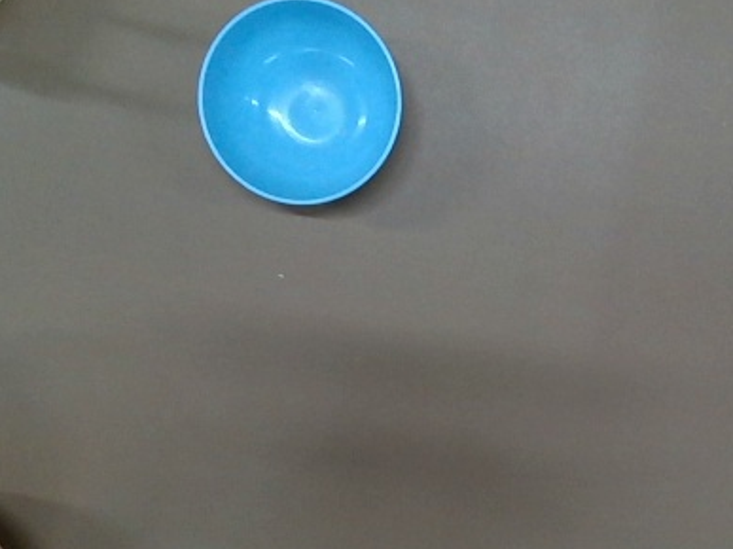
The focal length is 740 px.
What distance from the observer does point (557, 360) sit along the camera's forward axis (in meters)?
0.54

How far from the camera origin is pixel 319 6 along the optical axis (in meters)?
0.49

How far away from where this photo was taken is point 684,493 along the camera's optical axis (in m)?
0.54

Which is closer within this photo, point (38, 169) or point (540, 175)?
point (540, 175)

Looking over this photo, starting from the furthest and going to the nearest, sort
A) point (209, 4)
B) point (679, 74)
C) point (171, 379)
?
point (171, 379) → point (209, 4) → point (679, 74)

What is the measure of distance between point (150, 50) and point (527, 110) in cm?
27.5

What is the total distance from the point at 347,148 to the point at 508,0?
0.15m

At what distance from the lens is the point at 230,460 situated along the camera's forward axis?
22.96 inches

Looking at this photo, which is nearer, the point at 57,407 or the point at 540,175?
the point at 540,175

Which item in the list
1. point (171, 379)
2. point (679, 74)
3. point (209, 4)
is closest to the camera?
point (679, 74)

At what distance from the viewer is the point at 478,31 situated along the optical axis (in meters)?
0.52

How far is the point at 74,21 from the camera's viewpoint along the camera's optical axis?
56.1 cm

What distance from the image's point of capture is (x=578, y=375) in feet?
1.77

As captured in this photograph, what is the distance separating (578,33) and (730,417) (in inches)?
12.14

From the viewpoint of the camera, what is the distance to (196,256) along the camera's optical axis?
569mm

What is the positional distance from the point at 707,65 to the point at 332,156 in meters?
0.28

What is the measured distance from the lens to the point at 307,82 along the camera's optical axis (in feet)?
1.73

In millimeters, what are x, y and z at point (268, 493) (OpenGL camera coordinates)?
(-76, -172, -582)

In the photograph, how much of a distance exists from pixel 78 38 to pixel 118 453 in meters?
0.31

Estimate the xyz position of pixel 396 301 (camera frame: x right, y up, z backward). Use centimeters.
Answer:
(2.4, -2.1, -55.2)

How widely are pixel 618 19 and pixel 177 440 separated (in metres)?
0.46

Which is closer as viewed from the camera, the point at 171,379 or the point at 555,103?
the point at 555,103

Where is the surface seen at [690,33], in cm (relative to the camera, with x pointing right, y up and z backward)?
(23.0, 17.2, -50.2)
